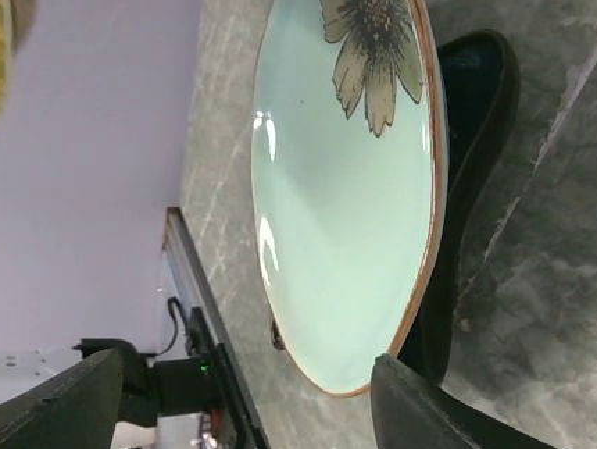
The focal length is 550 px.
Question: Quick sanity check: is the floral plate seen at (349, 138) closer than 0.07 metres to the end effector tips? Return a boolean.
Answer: false

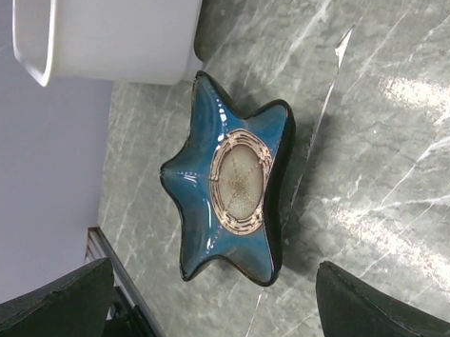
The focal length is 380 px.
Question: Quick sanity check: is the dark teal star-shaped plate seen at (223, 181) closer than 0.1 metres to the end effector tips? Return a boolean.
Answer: false

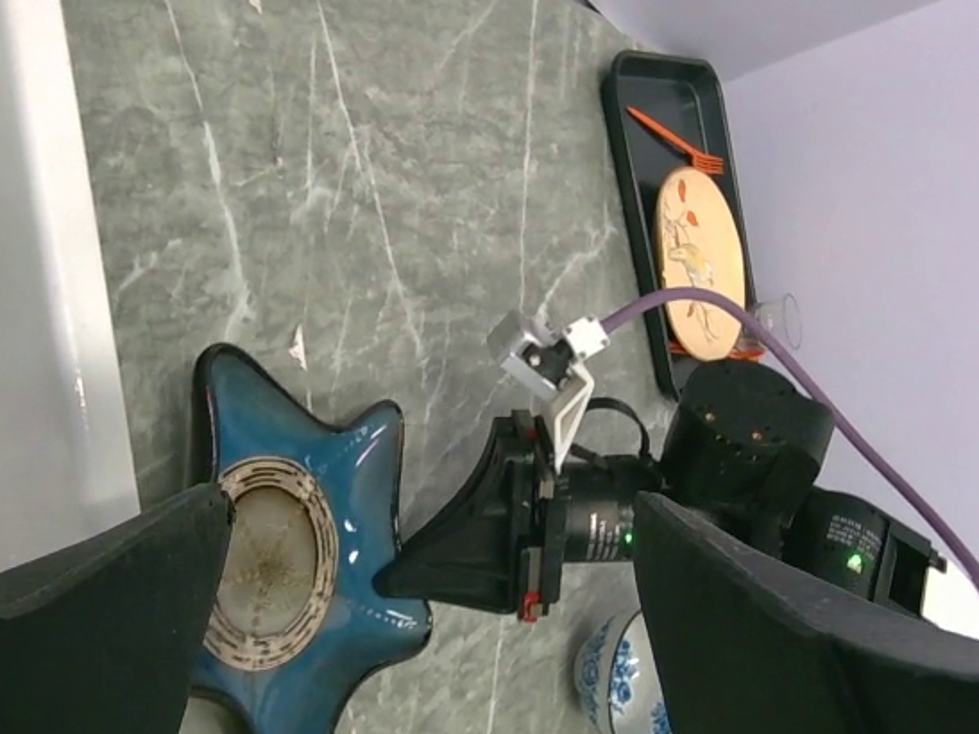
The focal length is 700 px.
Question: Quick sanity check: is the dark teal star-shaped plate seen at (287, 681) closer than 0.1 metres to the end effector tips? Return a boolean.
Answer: false

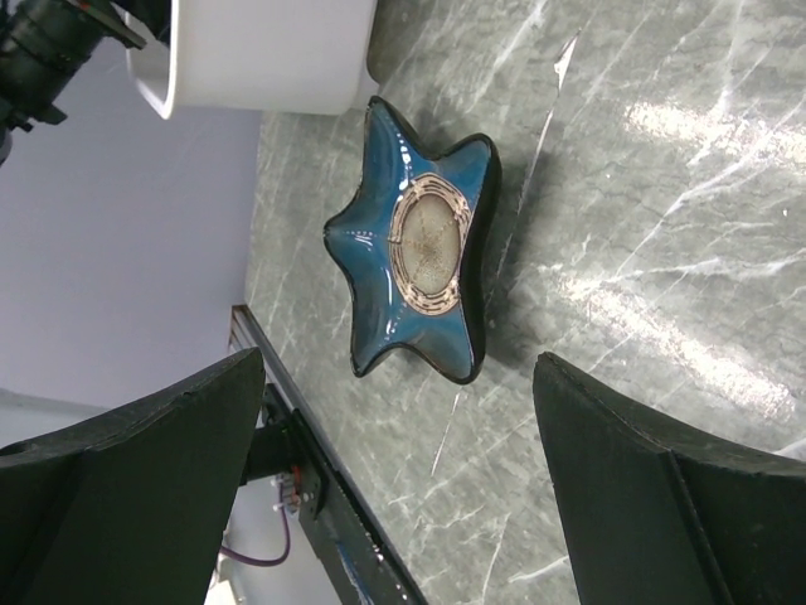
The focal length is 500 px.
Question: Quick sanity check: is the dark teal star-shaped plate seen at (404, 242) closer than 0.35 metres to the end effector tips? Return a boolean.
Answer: true

